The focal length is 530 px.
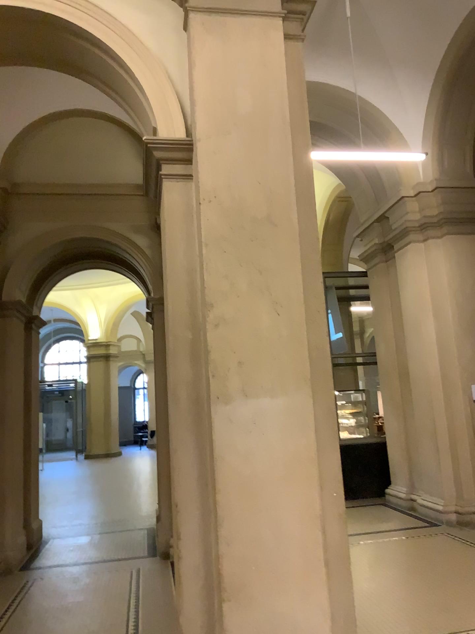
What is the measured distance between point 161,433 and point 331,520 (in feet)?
3.34

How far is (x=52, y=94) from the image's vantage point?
11.5ft

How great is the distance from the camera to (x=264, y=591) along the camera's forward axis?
97.7 inches

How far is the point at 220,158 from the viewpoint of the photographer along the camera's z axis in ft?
9.46

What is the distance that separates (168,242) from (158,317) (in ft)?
1.38

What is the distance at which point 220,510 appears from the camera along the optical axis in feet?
8.43

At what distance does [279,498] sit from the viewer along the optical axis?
2584mm

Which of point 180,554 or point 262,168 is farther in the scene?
point 262,168

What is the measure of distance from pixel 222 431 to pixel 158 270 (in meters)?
0.97

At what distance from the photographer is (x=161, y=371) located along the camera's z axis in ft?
9.47

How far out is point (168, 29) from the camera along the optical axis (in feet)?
10.2

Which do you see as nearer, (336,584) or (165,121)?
(336,584)

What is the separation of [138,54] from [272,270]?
1.49 meters

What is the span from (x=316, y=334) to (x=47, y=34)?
242 centimetres

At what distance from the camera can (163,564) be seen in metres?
3.36

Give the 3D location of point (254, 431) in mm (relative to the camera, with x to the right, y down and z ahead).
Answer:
(92, 601, 2629)

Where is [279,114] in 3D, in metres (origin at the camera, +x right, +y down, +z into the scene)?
(0.24, -1.11, 3.00)

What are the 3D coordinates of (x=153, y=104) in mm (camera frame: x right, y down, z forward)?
(-477, -1184, 3033)

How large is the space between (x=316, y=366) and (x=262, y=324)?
410mm

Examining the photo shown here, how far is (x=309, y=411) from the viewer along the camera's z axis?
8.98ft
